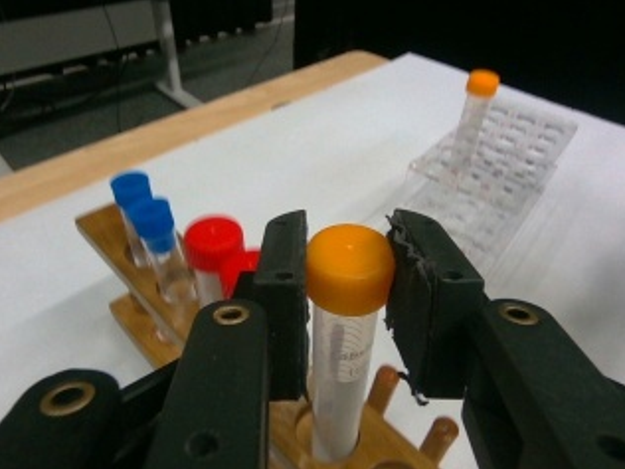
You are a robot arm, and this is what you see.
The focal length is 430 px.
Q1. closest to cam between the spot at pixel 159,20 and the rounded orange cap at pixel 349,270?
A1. The rounded orange cap at pixel 349,270 sits closer.

